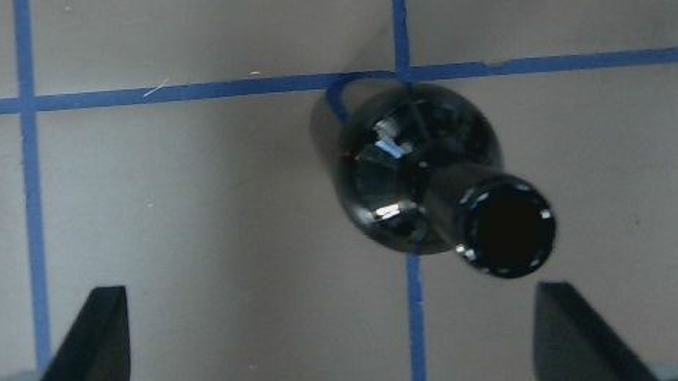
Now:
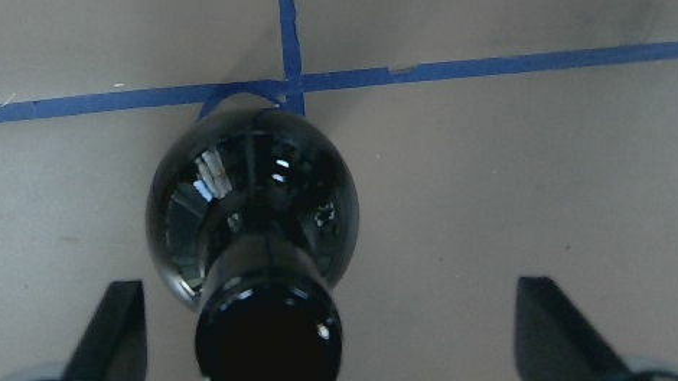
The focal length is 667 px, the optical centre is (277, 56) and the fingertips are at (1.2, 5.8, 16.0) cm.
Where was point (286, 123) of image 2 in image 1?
[439, 93]
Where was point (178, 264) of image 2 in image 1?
[368, 201]
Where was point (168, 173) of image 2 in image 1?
[351, 138]
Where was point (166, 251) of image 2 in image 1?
[356, 192]
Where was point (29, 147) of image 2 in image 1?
[179, 124]
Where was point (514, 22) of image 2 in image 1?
[594, 24]
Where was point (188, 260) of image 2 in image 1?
[386, 195]
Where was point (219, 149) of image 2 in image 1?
[393, 116]
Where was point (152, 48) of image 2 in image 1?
[283, 41]
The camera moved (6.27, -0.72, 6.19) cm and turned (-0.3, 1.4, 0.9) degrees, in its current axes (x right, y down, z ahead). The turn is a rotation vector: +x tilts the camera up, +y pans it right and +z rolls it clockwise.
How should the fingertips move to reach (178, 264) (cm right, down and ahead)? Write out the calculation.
In image 1: (368, 201)
Lens distortion: small
Corrected for the turn = (368, 201) rotated by (0.3, -1.4, -0.9) degrees = (354, 196)
Disparity in x = 354 - 178 = 176 px
Pixels from centre = 354 - 277 = 77 px
Depth = (focal length · move right - pixels from centre · move ahead) / disparity = (667 · 6.27 - 77 · 6.19) / 176 = (4182.09 - 476.63) / 176 = 3705.46 / 176 = 21.1 cm
Right of the camera = (x - centre x) · depth / focal length = (178 - 277) · 21.1 / 667 = -3.1 cm
Down from the camera = (y - centre y) · depth / focal length = (264 - 56) · 21.1 / 667 = 6.6 cm
Offset = (right, down, depth) - fingertips = (-3.1, 6.6, 21.1) - (1.2, 5.8, 16.0) = (-4.3, 0.8, 5.1) cm
Between the fingers? no
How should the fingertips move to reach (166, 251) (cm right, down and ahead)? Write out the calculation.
In image 1: (356, 192)
Lens distortion: small
Corrected for the turn = (356, 192) rotated by (0.3, -1.4, -0.9) degrees = (342, 187)
Disparity in x = 342 - 166 = 176 px
Pixels from centre = 342 - 277 = 65 px
Depth = (focal length · move right - pixels from centre · move ahead) / disparity = (667 · 6.27 - 65 · 6.19) / 176 = (4182.09 - 402.35) / 176 = 3779.74 / 176 = 21.5 cm
Right of the camera = (x - centre x) · depth / focal length = (166 - 277) · 21.5 / 667 = -3.6 cm
Down from the camera = (y - centre y) · depth / focal length = (251 - 56) · 21.5 / 667 = 6.3 cm
Offset = (right, down, depth) - fingertips = (-3.6, 6.3, 21.5) - (1.2, 5.8, 16.0) = (-4.8, 0.5, 5.5) cm
Between the fingers? no
